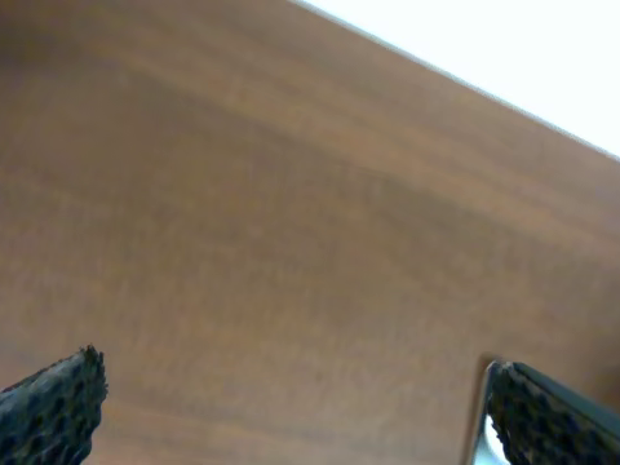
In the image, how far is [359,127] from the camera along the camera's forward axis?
1.351 feet

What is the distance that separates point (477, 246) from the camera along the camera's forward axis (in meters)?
0.416

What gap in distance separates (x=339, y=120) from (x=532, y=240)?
239 millimetres

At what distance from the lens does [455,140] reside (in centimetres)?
44.7

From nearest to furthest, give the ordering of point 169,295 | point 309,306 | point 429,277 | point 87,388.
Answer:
1. point 87,388
2. point 169,295
3. point 309,306
4. point 429,277

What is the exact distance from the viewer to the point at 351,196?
38.7cm

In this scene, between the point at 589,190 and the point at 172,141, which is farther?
the point at 589,190

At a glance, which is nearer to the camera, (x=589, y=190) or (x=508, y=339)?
(x=508, y=339)

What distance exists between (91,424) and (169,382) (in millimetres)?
222

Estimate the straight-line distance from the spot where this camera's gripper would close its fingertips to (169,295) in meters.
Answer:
0.241

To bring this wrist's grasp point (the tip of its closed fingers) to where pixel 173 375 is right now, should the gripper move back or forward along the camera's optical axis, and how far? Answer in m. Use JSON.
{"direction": "forward", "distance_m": 0.203}

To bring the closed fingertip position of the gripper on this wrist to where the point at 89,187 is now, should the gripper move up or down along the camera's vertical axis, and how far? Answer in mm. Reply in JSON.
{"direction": "up", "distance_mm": 68}

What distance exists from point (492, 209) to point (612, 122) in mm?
184

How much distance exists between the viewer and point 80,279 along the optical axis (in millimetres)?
297

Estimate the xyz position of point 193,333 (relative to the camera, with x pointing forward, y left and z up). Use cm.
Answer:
(31.0, 8.7, -7.5)

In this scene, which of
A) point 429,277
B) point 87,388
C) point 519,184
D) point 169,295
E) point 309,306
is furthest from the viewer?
point 519,184

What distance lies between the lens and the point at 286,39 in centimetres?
41.5

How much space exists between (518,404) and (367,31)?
439 millimetres

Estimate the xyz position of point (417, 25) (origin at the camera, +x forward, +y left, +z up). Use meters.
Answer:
(0.425, -0.110, 0.211)

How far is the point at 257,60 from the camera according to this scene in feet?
1.304

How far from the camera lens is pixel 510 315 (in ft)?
1.326

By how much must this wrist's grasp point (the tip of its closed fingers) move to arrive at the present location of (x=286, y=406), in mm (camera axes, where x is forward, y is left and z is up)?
(221, 16, -97)

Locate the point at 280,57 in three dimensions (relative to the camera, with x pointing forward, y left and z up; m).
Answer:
(0.407, 0.028, 0.170)

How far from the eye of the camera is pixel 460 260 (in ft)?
1.328

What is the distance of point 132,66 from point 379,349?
0.319 m

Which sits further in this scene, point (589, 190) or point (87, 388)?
point (589, 190)

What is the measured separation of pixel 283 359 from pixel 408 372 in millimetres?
110
